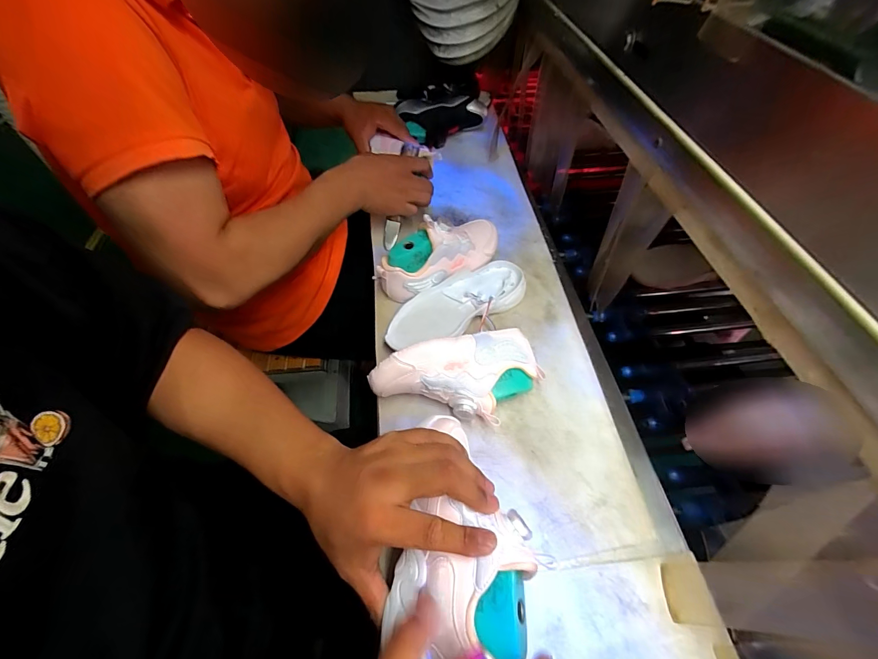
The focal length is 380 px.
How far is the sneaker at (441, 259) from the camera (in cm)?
53.5
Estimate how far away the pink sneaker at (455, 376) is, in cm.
41.8
